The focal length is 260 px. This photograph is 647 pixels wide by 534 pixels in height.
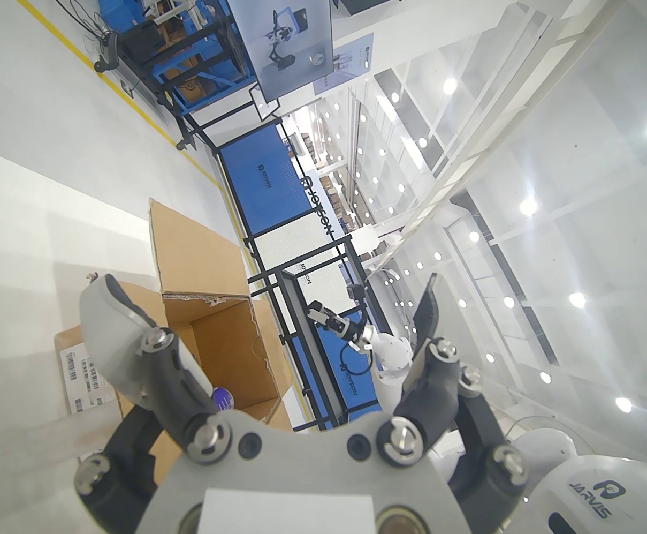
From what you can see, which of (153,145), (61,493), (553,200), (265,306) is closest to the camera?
(61,493)

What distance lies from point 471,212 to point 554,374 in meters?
3.45

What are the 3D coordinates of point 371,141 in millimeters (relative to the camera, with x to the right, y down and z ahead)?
(1036, -2700, 5503)

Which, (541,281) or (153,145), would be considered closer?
(153,145)

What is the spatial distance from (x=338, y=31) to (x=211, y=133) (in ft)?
6.79

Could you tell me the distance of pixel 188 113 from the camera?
115.45 inches

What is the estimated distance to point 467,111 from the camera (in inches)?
168.04

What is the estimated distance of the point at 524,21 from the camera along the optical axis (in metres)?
3.58

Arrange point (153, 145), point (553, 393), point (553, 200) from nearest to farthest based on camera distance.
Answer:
point (153, 145) → point (553, 200) → point (553, 393)

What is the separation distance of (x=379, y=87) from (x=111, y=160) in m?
4.49

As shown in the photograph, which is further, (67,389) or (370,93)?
(370,93)

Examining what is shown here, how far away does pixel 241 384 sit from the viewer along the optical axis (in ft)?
1.79

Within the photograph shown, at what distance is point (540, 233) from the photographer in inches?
171.40

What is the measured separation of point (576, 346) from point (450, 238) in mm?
2959

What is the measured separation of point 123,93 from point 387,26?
10.120ft

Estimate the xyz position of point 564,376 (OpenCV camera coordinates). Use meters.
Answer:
(4.371, 1.979, 4.589)

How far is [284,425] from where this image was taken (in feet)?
1.64

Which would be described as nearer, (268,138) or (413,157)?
(268,138)

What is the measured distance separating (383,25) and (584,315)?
5.31 metres

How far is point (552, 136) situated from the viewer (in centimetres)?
425.7

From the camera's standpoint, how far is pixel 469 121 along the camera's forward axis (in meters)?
4.36

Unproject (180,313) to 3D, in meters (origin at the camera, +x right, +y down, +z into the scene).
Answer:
(-0.253, 0.082, 0.433)

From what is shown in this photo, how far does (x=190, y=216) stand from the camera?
2217 mm
